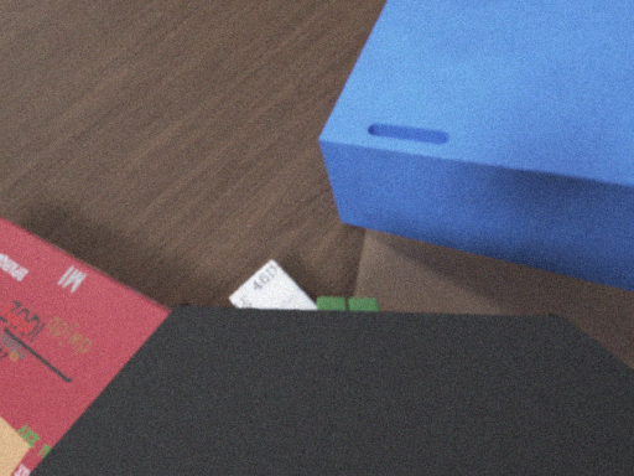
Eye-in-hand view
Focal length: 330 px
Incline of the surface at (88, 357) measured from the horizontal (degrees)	0
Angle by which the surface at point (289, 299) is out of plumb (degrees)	90
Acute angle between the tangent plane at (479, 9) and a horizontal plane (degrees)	0
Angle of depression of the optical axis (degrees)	59
